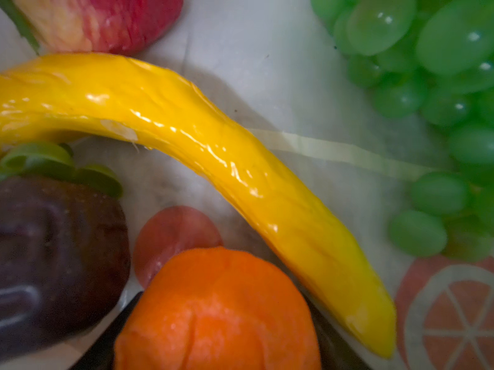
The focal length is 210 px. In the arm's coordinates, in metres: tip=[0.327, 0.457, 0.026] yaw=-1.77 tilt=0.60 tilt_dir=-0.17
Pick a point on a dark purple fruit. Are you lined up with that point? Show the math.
Dark purple fruit: at (23, 250)
Spot straight below the gripper: (221, 302)
Error right in the picture: about -0.049 m
Error up in the picture: about 0.029 m
Picture right, in the arm's axes = (cos(yaw), sin(yaw)) = (cos(-1.77), sin(-1.77)) = (-0.198, -0.980)
Picture up, in the arm's axes = (-sin(yaw), cos(yaw)) = (0.980, -0.198)
Move = error right * picture right + error up * picture up = -0.049 * (-0.198, -0.980) + 0.029 * (0.980, -0.198) = (0.038, 0.042) m
New position = tip + move = (0.327, 0.457) + (0.038, 0.042) = (0.365, 0.499) m
Length of the move = sqrt(0.038^2 + 0.042^2) = 0.057 m
Lined up (within 0.02 m)? 0.057 >= 0.02, so no
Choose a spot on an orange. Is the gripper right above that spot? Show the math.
Orange: at (216, 307)
Spot straight below the gripper: (221, 302)
Error right in the picture: about -0.002 m
Error up in the picture: about 0.013 m (as if seen from straight overhead; perspective puts the point's pixel below the landing spot)
Picture right, in the arm's axes = (cos(yaw), sin(yaw)) = (cos(-1.77), sin(-1.77)) = (-0.198, -0.980)
Picture up, in the arm's axes = (-sin(yaw), cos(yaw)) = (0.980, -0.198)
Move = error right * picture right + error up * picture up = -0.002 * (-0.198, -0.980) + 0.013 * (0.980, -0.198) = (0.013, -0.001) m
New position = tip + move = (0.327, 0.457) + (0.013, -0.001) = (0.340, 0.456) m
Length of the move = sqrt(0.013^2 + (-0.001)^2) = 0.013 m
Lined up (within 0.02 m)? 0.013 < 0.02, so yes
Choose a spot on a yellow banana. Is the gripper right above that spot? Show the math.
Yellow banana: at (184, 137)
Spot straight below the gripper: (221, 302)
Error right in the picture: about -0.013 m
Error up in the picture: about 0.062 m
Picture right, in the arm's axes = (cos(yaw), sin(yaw)) = (cos(-1.77), sin(-1.77)) = (-0.198, -0.980)
Picture up, in the arm's axes = (-sin(yaw), cos(yaw)) = (0.980, -0.198)
Move = error right * picture right + error up * picture up = -0.013 * (-0.198, -0.980) + 0.062 * (0.980, -0.198) = (0.063, 0.000) m
New position = tip + move = (0.327, 0.457) + (0.063, 0.000) = (0.390, 0.457) m
Length of the move = sqrt(0.063^2 + 0.000^2) = 0.063 m
Lined up (within 0.02 m)? 0.063 >= 0.02, so no
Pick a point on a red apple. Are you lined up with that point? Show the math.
Red apple: at (101, 22)
Spot straight below the gripper: (221, 302)
Error right in the picture: about -0.045 m
Error up in the picture: about 0.102 m
Picture right, in the arm's axes = (cos(yaw), sin(yaw)) = (cos(-1.77), sin(-1.77)) = (-0.198, -0.980)
Picture up, in the arm's axes = (-sin(yaw), cos(yaw)) = (0.980, -0.198)
Move = error right * picture right + error up * picture up = -0.045 * (-0.198, -0.980) + 0.102 * (0.980, -0.198) = (0.109, 0.024) m
New position = tip + move = (0.327, 0.457) + (0.109, 0.024) = (0.436, 0.481) m
Length of the move = sqrt(0.109^2 + 0.024^2) = 0.112 m
Lined up (within 0.02 m)? 0.112 >= 0.02, so no
